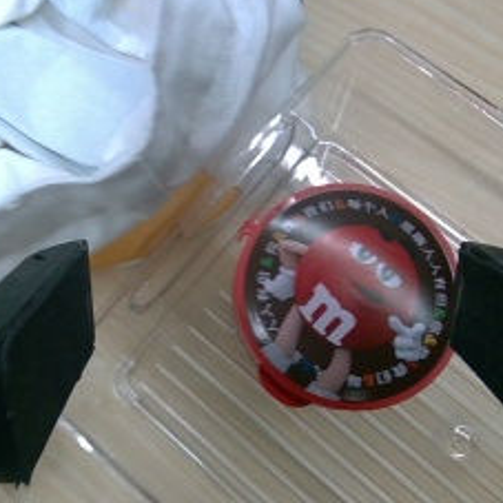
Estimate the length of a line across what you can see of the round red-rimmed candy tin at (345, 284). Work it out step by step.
Real span ≈ 6.2 cm
Edge pixels: (345, 185), (345, 408)
Span in pixels = 408 − 185 = 223 px
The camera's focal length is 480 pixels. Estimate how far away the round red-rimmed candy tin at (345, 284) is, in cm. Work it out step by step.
Distance = focal length × real span ÷ span in pixels = 480 × 6.2 ÷ 223 = 13.3 cm
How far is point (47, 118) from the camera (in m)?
0.23
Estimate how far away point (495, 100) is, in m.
0.24
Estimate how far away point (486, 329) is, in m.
0.09
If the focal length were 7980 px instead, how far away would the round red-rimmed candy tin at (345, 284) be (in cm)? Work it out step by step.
Distance = focal length × real span ÷ span in pixels = 7980 × 6.2 ÷ 223 = 221.9 cm
